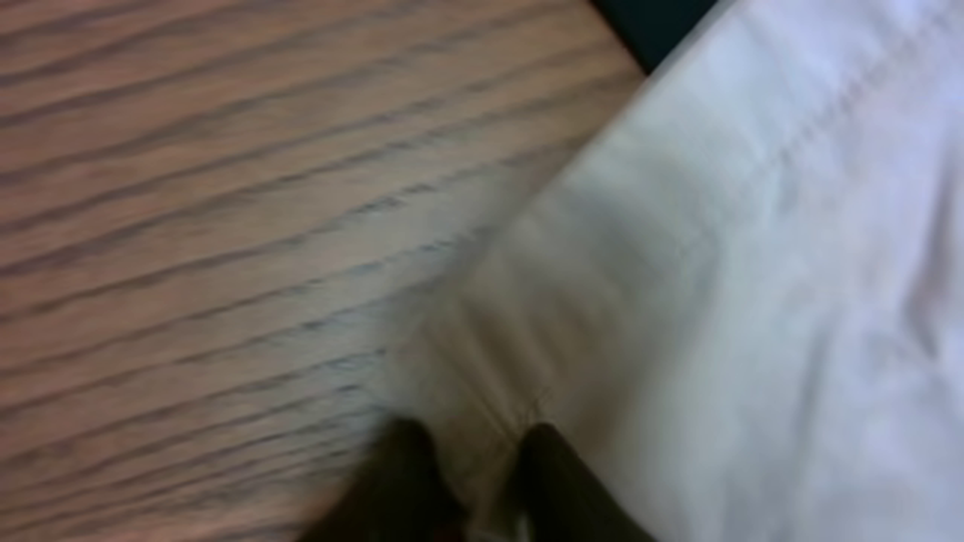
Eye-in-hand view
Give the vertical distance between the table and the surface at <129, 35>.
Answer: about 0.000 m
